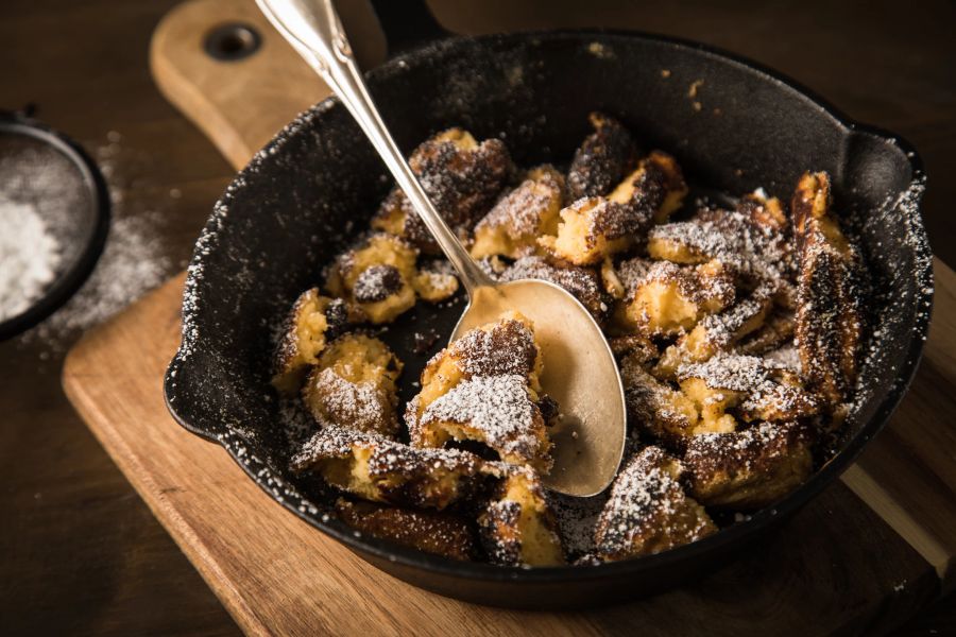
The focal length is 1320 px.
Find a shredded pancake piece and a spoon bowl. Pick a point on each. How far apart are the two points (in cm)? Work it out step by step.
Shredded pancake piece: at (825, 293), depth ≈ 33.9 cm
Spoon bowl: at (566, 379), depth ≈ 34.8 cm
Difference in the image plane ≈ 7.0 cm
Depth difference = 34.8 − 33.9 = 0.9 cm
Straight-line distance = √(difference in the image plane² + depth difference²) = √(7.0² + 0.9²) = 7.1 cm
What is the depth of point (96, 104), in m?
0.480
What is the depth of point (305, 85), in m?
0.447
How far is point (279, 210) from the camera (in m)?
0.375
